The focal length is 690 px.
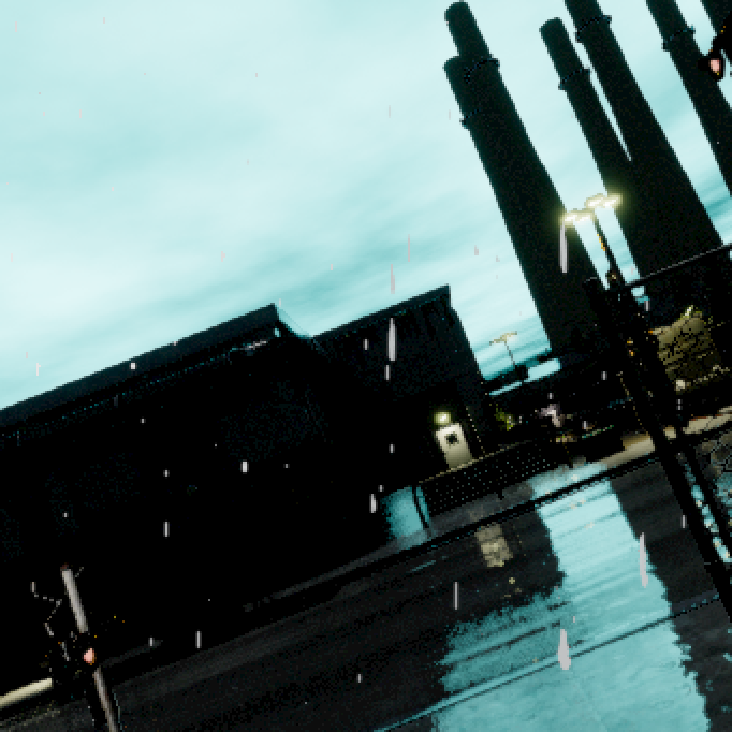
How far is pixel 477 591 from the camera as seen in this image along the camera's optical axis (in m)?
13.6

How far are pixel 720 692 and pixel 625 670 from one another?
1.21 m

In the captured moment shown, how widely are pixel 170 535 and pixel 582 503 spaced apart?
1235cm

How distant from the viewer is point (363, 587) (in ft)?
66.8

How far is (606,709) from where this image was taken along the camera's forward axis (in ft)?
18.9

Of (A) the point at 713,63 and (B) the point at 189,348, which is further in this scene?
(B) the point at 189,348

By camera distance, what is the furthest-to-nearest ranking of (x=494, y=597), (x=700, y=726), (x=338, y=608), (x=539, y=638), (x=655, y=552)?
(x=338, y=608), (x=494, y=597), (x=655, y=552), (x=539, y=638), (x=700, y=726)

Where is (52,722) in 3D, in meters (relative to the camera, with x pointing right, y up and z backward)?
(-8.13, -9.39, -18.78)

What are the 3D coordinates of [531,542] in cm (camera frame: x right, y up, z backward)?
(414, -434, -1661)

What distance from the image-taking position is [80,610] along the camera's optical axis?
7650 millimetres

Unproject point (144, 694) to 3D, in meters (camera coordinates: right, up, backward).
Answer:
(-5.31, -8.06, -17.31)

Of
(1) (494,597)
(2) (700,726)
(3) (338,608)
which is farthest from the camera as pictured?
(3) (338,608)

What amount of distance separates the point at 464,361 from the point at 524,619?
4789cm

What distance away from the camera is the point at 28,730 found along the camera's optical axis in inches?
746

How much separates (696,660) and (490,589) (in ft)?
24.9

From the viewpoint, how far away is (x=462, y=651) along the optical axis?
10043mm

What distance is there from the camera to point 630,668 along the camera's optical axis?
20.9 ft

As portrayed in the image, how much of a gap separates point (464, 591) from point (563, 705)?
806 centimetres

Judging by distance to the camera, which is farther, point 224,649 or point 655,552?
point 224,649

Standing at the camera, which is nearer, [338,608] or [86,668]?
[86,668]

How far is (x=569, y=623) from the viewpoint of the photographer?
9278 mm

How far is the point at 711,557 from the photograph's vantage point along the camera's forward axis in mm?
3428

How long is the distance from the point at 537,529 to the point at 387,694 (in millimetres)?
9621
